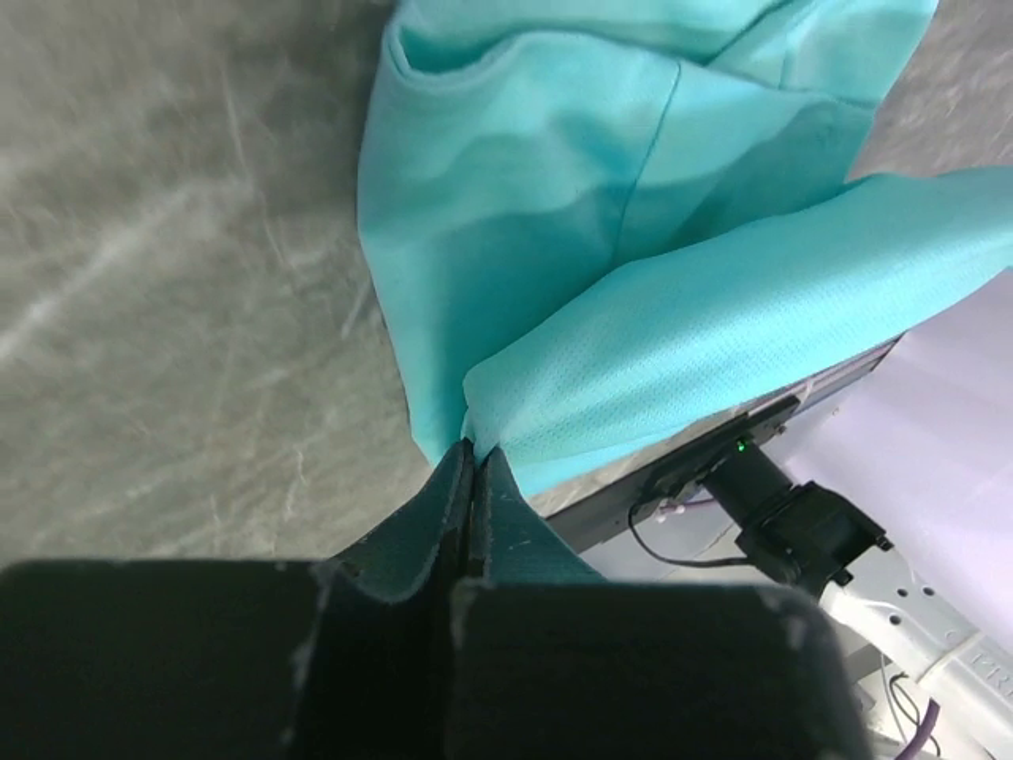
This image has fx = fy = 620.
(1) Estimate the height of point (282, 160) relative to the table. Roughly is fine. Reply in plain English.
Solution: Its height is 0.00 meters.
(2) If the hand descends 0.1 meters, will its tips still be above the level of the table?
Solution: no
